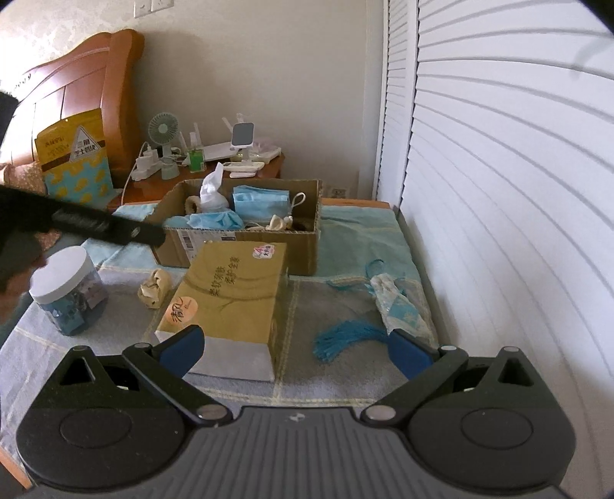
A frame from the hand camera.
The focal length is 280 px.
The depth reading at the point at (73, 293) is 0.253 m.
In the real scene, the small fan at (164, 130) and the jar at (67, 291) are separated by 0.681 m, point to point.
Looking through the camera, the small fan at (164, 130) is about 0.741 m away.
